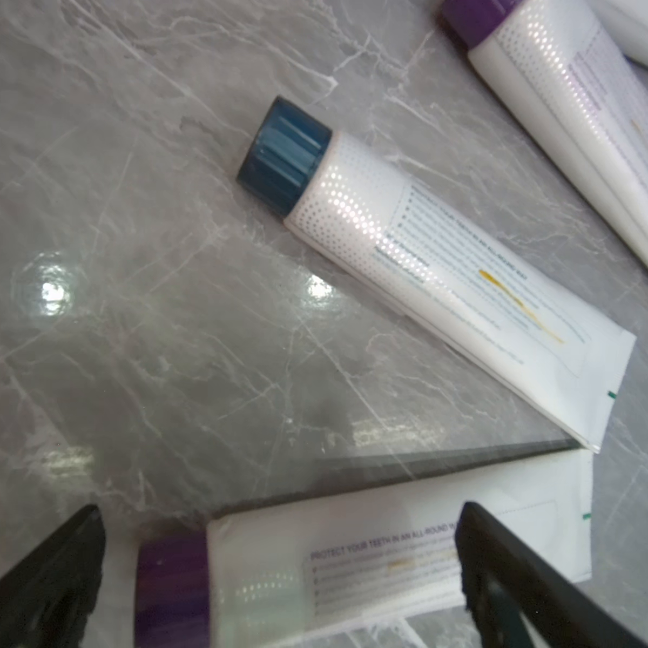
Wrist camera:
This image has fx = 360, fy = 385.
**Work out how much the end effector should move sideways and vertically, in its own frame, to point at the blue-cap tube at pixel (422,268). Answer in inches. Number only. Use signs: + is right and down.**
1.6, -2.0

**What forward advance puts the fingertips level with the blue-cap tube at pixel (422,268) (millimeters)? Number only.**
41

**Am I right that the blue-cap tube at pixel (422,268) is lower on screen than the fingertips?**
no

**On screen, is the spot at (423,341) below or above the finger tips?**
above

